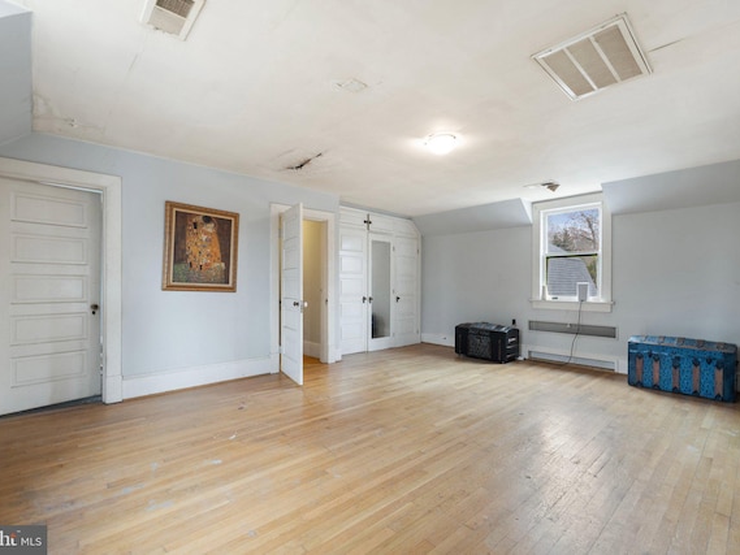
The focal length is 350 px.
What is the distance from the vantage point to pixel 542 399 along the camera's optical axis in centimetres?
383

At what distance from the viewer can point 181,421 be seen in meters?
3.14

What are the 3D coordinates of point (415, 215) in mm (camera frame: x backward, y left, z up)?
(-6995, -910, 1237)

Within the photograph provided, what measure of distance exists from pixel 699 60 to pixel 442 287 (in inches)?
210

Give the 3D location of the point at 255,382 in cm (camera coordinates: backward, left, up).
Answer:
(-431, 139, -129)

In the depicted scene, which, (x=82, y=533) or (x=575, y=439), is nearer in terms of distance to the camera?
(x=82, y=533)

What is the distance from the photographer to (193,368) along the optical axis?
4.09 m

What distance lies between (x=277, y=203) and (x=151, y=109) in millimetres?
2065

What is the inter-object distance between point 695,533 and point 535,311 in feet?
14.2

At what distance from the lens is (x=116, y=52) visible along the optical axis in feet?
7.01

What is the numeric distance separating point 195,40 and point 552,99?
7.84ft

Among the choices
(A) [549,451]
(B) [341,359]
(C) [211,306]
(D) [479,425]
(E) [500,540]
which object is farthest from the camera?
(B) [341,359]

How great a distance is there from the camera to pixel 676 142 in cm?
328

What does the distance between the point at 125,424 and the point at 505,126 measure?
4170 mm

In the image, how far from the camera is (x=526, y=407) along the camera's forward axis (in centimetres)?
358

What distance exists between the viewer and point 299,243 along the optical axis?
412 centimetres

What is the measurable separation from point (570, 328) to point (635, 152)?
9.40 feet

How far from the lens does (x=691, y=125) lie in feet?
9.58

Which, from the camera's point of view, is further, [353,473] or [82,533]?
[353,473]

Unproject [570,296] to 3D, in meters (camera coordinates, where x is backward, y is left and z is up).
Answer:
(-5.57, -3.19, -0.31)

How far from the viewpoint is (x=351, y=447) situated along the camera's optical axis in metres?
2.67

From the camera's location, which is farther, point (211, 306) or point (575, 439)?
point (211, 306)

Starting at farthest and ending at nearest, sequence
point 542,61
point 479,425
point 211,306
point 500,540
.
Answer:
point 211,306
point 479,425
point 542,61
point 500,540
